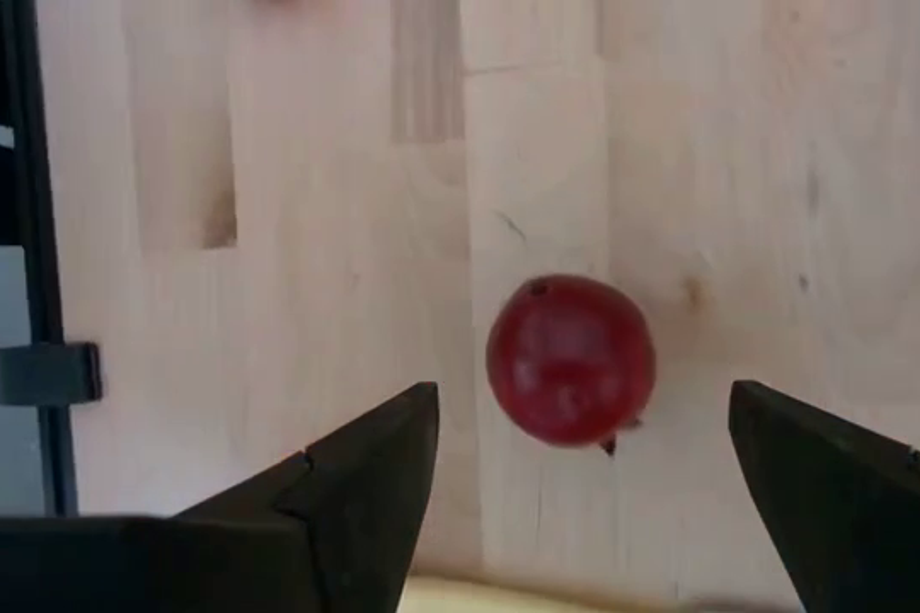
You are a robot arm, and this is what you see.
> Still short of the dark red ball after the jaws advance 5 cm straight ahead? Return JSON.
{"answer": false}
